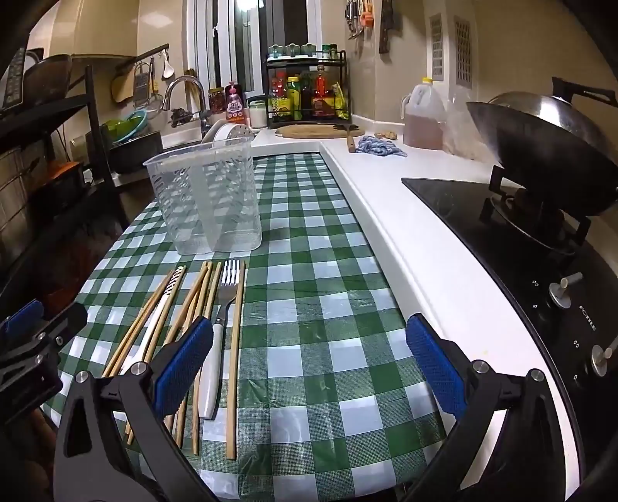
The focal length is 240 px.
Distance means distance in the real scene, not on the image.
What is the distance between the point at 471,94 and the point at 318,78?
0.721 m

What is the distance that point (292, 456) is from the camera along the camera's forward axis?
12.1 centimetres

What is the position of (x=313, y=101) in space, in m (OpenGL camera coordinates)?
(0.022, 0.727, -0.978)

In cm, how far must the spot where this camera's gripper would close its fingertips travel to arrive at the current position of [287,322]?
10.9

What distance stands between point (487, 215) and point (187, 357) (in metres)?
0.430

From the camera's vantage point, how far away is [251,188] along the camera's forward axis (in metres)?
0.293

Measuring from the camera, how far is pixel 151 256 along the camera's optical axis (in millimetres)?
325

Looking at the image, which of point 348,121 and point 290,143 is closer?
point 290,143

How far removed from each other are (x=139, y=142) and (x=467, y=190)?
94.2 centimetres

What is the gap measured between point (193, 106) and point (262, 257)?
1261mm

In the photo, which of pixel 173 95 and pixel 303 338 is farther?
pixel 173 95

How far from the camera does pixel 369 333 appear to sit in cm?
21.8

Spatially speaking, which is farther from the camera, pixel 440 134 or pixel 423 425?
pixel 440 134

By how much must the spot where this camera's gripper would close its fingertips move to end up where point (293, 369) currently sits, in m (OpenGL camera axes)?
(-0.015, -0.064, -0.057)

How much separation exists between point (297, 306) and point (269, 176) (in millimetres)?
504

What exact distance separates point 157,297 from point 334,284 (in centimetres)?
22.1

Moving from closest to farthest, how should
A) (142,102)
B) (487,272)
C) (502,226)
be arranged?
(487,272) < (502,226) < (142,102)

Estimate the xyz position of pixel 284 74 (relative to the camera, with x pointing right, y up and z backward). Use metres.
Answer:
(-0.117, 0.856, -0.899)

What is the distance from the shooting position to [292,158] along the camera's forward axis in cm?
78.9

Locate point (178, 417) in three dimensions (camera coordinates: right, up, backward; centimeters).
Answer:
(-10.6, -13.4, -13.5)

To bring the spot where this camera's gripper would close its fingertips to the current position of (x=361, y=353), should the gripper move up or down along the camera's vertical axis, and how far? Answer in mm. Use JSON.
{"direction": "down", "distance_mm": 55}

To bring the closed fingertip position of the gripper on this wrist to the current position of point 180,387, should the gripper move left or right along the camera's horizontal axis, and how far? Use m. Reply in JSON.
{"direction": "left", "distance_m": 0.050}

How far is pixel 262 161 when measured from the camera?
29.71 inches

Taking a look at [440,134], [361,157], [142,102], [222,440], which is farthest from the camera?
[142,102]

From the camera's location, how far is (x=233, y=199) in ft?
0.973

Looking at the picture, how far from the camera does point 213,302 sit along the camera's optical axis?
250 mm

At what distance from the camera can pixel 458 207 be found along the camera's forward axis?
1.088ft
